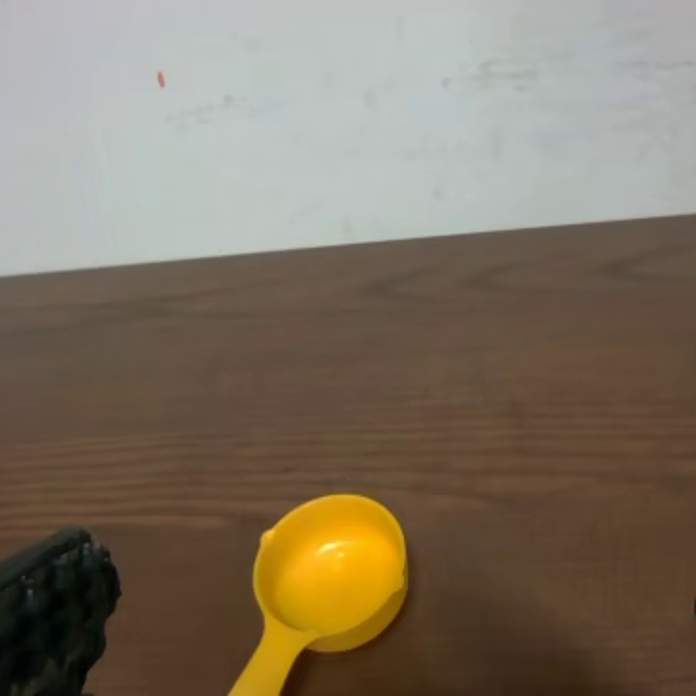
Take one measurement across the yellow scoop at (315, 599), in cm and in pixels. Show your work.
True size ≈ 6.0 cm
Edges: (256, 588), (395, 614)
Size in the image = √((395 - 256)² + (614 - 588)²) = 141 px
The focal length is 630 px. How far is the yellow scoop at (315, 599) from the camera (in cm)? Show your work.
Depth = focal length × true size / size in the image = 630 × 6.0 / 141 = 26.8 cm
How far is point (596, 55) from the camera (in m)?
0.535
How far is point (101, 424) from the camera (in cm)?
40.3
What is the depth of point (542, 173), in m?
0.586
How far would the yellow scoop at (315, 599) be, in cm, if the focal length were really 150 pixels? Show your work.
Depth = focal length × true size / size in the image = 150 × 6.0 / 141 = 6.4 cm
